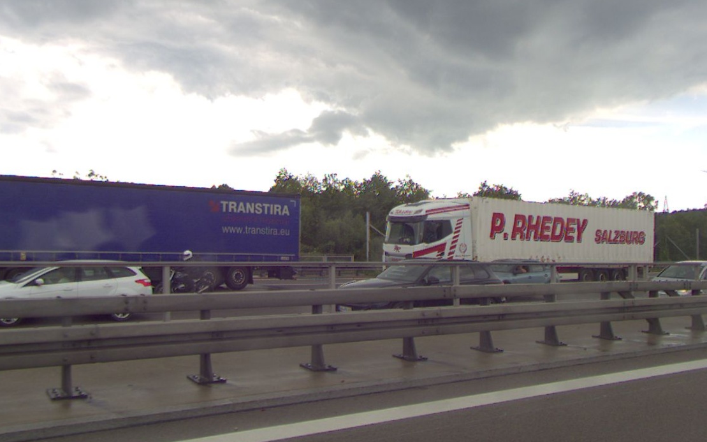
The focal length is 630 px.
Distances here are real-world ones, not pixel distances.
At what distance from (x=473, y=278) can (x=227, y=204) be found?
59.9ft

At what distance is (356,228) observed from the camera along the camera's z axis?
4873 cm

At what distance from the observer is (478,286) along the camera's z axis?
8338 mm

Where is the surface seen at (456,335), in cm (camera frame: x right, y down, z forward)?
(139, 152, 884)

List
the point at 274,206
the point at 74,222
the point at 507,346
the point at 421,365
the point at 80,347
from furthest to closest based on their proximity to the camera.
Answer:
the point at 274,206, the point at 74,222, the point at 507,346, the point at 421,365, the point at 80,347

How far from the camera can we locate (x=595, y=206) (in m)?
32.7

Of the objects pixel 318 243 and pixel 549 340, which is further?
pixel 318 243

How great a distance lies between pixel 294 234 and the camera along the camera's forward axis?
1072 inches

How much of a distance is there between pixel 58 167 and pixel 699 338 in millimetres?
63223

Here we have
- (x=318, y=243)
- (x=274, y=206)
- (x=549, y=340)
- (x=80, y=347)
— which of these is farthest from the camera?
(x=318, y=243)

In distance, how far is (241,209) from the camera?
25.7 meters

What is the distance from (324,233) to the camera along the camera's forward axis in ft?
152

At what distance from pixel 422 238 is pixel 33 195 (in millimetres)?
14773

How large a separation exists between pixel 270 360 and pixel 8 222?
17.3 m

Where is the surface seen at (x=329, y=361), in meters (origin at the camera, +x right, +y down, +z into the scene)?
(-0.27, 1.46, 6.73)

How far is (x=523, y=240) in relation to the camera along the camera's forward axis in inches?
1157

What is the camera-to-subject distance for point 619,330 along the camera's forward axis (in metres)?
10.2

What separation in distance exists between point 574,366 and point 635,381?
27.2 inches

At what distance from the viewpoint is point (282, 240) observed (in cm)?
2686

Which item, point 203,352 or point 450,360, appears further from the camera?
point 450,360

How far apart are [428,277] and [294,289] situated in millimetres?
1951

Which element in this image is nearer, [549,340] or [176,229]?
[549,340]

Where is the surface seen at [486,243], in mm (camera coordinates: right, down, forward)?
(5648, 936, 27903)
